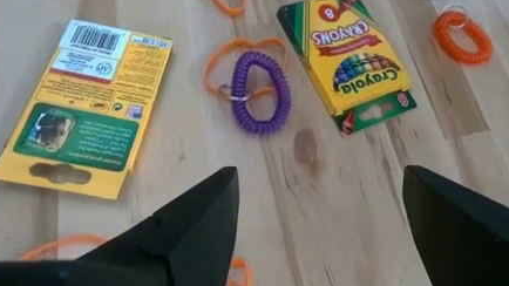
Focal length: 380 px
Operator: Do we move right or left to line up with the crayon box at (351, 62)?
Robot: Right.
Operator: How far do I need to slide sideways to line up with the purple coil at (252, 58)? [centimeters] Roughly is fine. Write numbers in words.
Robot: Left: four centimetres.
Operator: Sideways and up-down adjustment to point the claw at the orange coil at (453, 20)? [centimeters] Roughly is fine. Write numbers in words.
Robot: Right: thirteen centimetres / up: one centimetre.
